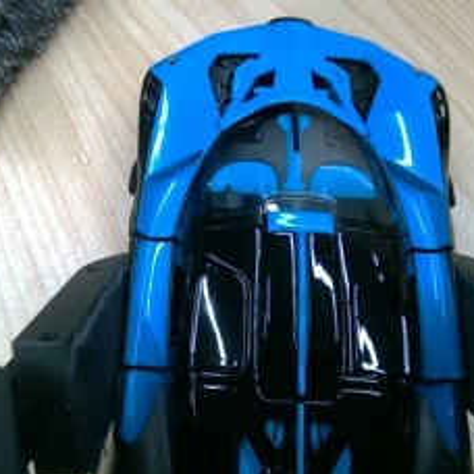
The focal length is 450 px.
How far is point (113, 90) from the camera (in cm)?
12.5
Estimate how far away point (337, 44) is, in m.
0.092
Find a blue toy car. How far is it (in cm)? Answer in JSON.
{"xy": [292, 379], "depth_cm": 7.4}
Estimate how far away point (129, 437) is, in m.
0.073
